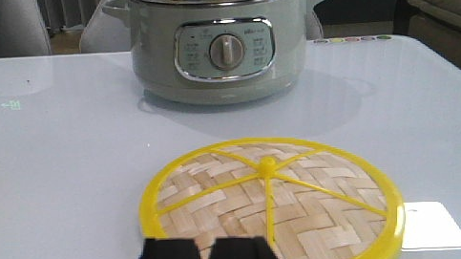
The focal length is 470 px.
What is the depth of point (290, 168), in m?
0.406
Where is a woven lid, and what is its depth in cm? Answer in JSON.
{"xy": [329, 214], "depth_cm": 36.1}
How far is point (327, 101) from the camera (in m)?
0.626
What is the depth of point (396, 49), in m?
0.799
